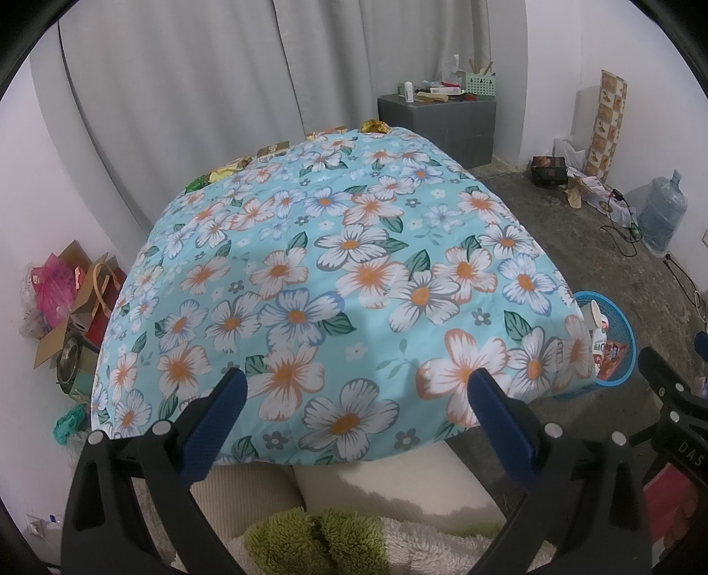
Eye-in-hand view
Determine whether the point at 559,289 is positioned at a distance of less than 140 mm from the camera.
No
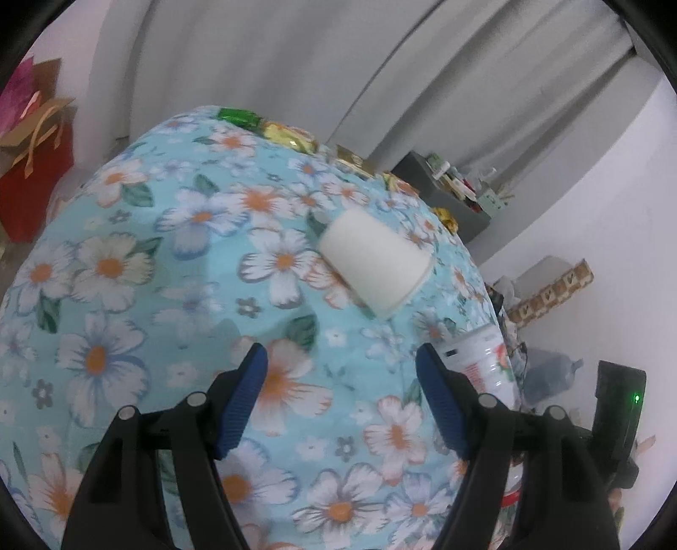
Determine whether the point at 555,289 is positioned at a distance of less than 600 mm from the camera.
No
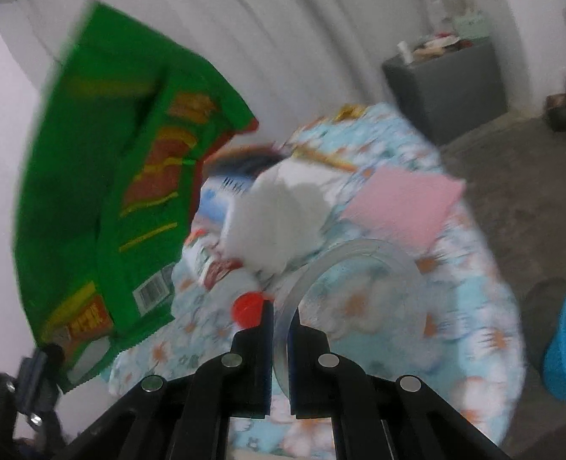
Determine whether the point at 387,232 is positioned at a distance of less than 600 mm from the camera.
Yes
